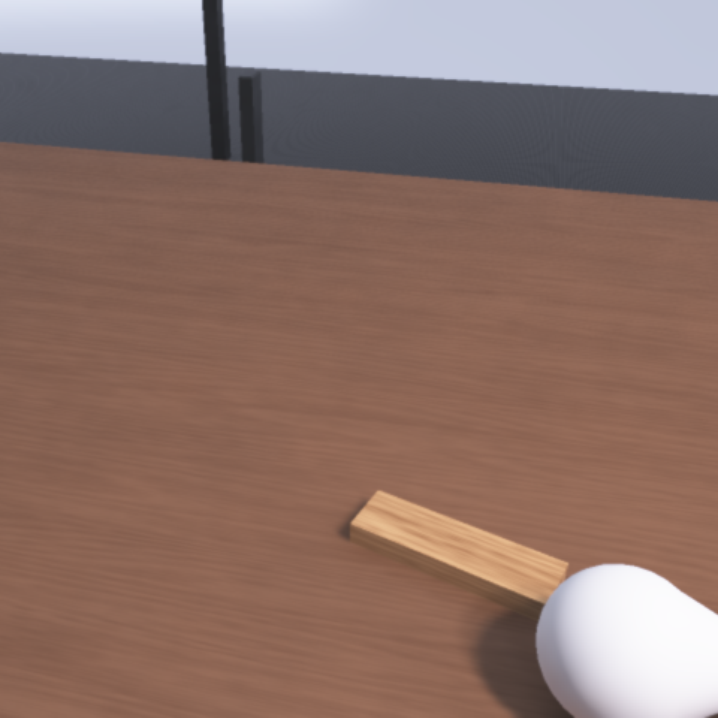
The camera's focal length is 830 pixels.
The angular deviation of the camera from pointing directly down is 59°.
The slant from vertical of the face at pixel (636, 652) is 47°.
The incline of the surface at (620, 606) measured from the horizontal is 18°.
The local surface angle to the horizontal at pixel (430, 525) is 0°.
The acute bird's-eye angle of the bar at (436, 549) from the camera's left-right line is 29°.
